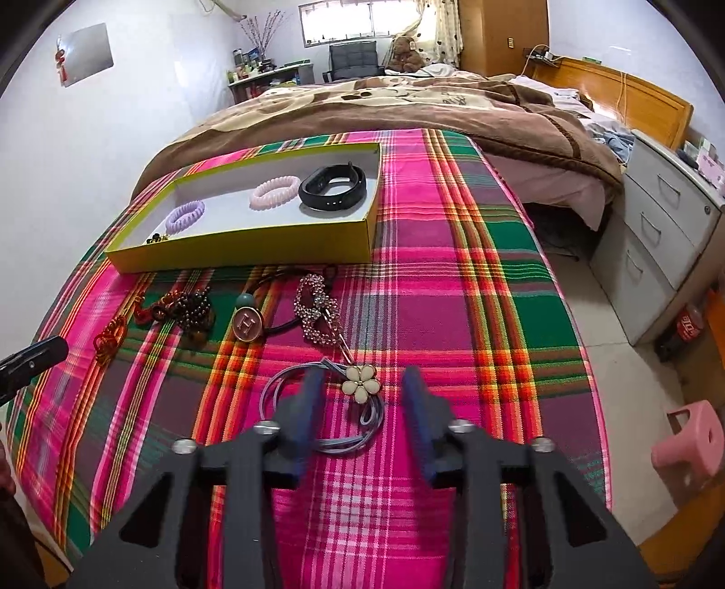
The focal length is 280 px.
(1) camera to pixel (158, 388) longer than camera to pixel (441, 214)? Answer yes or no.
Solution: No.
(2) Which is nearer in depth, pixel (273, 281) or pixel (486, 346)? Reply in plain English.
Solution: That would be pixel (486, 346).
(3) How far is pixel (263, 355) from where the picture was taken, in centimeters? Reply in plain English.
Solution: Its depth is about 14.4 cm.
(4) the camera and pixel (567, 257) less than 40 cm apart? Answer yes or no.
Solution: No.
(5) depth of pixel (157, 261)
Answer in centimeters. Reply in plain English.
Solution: Depth: 19.6 cm.
